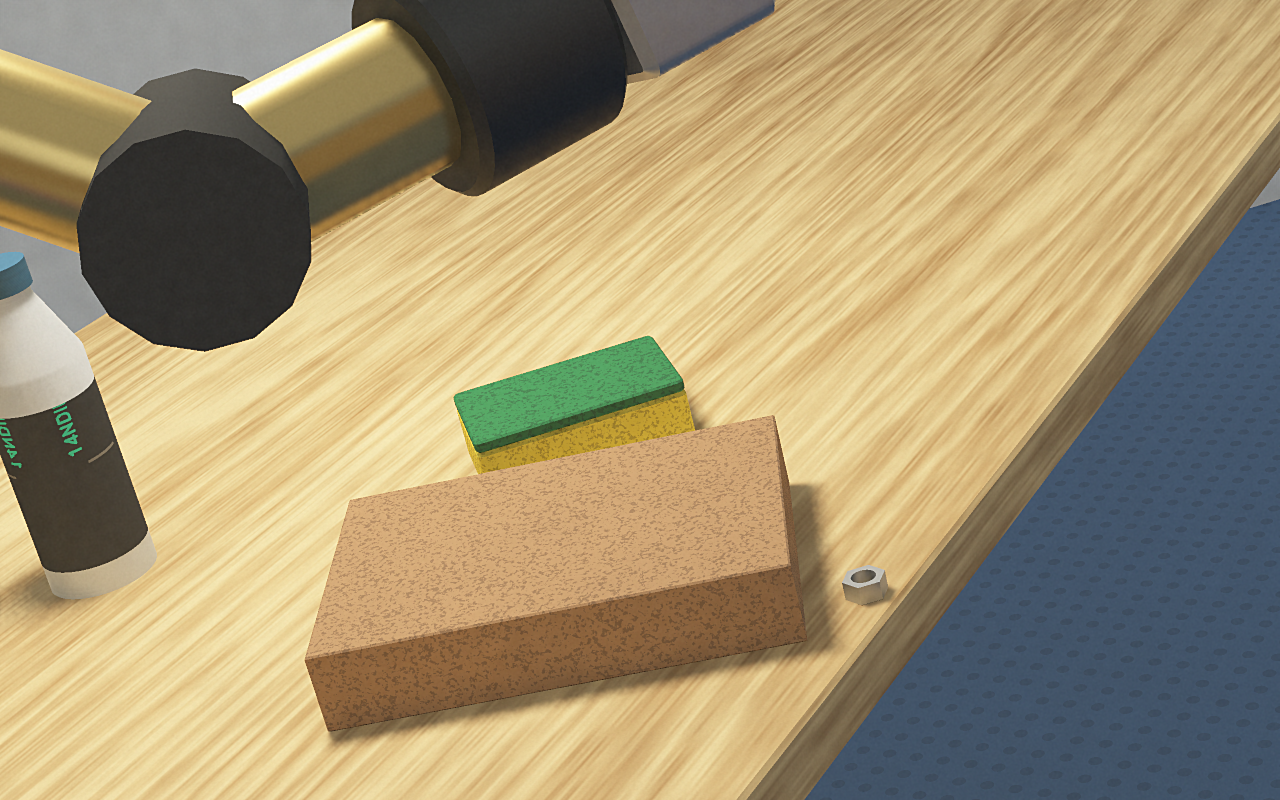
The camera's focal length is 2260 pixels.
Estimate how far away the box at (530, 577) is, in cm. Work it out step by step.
True size ~ 20.2 cm
Edges: (316, 618), (793, 527)
Apparent size = sqrt((793 - 316)**2 + (618 - 527)**2) = 486 px
Depth = focal length * true size / apparent size = 2260 * 20.2 / 486 = 93.9 cm
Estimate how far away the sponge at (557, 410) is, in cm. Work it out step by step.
True size ~ 10.8 cm
Edges: (464, 434), (682, 380)
Apparent size = sqrt((682 - 464)**2 + (434 - 380)**2) = 225 px
Depth = focal length * true size / apparent size = 2260 * 10.8 / 225 = 108.5 cm
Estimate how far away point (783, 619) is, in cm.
90.1
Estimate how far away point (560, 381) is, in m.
1.12
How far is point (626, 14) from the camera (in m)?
0.62
